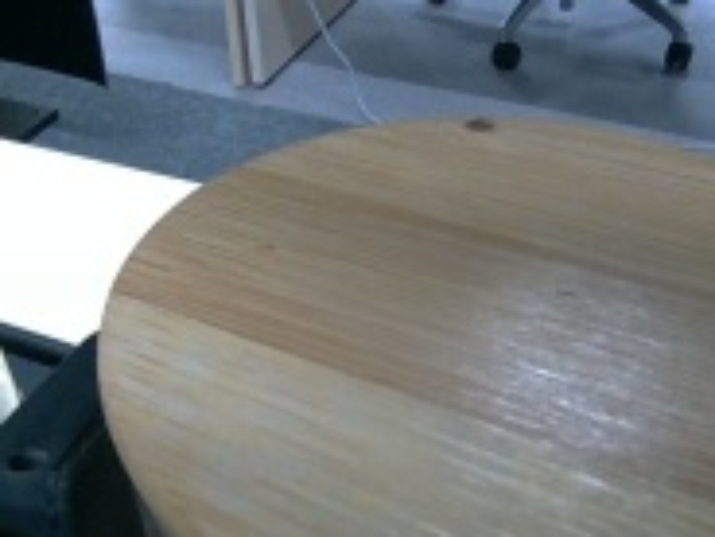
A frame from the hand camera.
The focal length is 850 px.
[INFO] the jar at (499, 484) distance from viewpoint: 55 mm
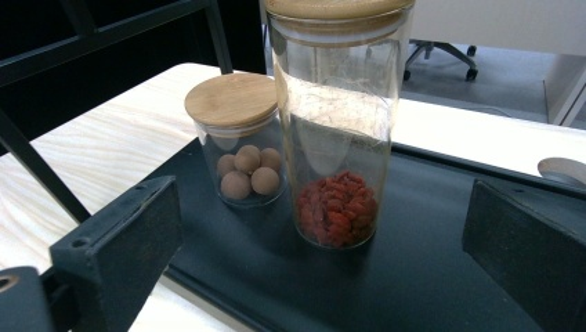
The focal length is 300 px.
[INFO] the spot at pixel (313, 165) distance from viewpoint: 167 mm
